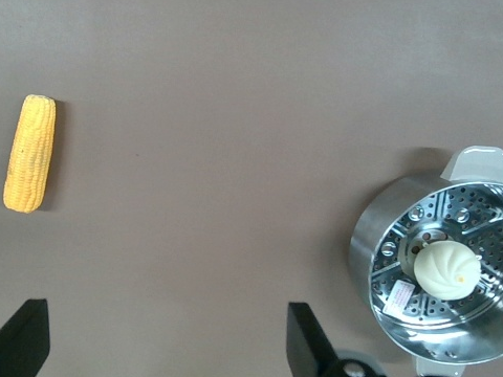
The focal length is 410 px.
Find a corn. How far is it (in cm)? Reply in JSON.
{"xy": [34, 136], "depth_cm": 50.3}
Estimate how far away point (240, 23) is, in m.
0.510
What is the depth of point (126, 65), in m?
0.525
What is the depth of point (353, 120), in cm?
52.9
